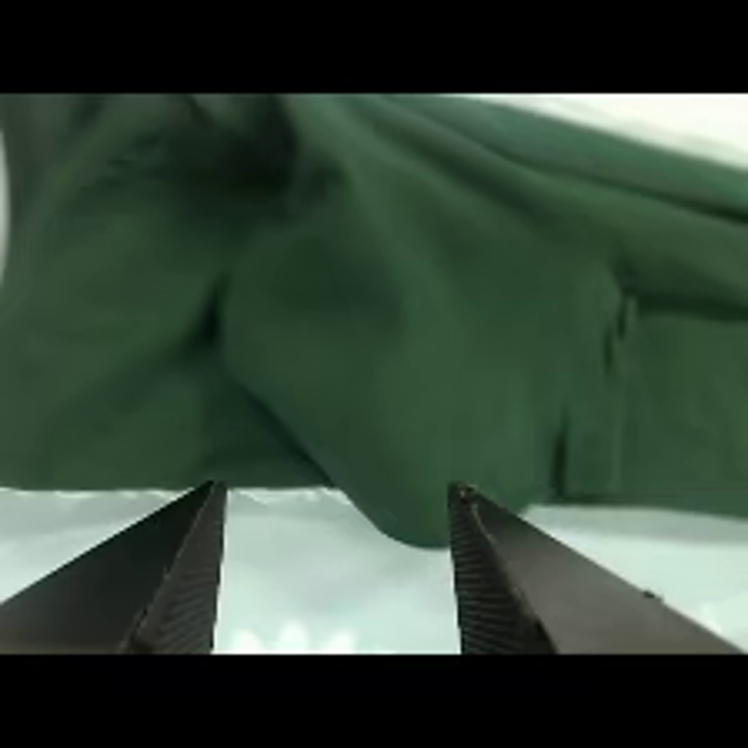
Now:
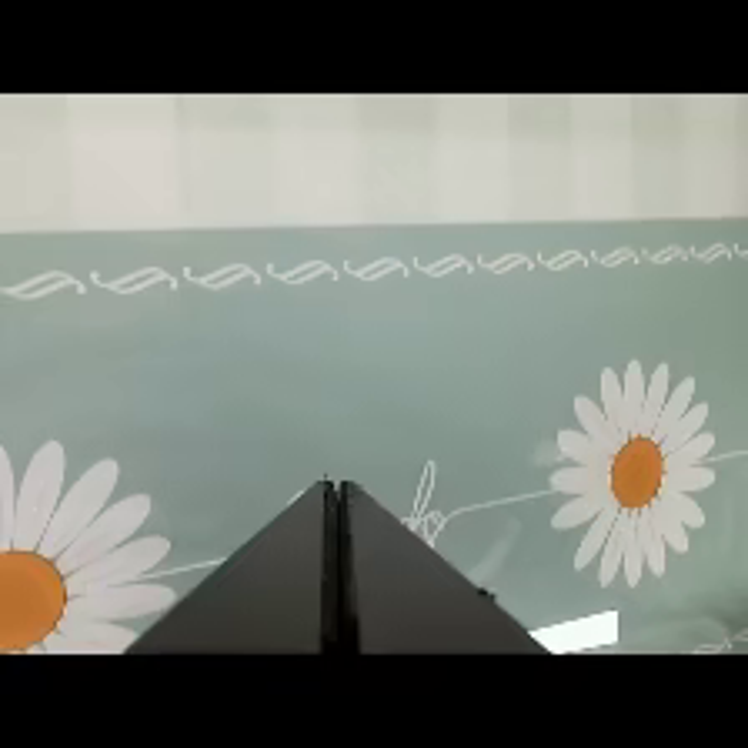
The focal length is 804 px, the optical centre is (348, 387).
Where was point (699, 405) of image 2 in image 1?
out of view
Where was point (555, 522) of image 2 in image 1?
out of view
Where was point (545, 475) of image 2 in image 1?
out of view
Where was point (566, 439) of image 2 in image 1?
out of view
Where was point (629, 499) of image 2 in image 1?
out of view
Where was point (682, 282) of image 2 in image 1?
out of view
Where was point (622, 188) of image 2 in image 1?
out of view
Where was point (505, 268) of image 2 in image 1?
out of view
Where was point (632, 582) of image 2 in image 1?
out of view
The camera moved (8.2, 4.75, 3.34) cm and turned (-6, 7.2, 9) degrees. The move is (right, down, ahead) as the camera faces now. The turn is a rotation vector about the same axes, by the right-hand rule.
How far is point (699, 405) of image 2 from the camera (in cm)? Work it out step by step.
Same point in image 1: out of view, so can't triangulate
Depth by eye ≈ 44.7 cm
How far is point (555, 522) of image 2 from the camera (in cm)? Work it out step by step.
Same point in image 1: out of view, so can't triangulate
Depth by eye ≈ 40.8 cm
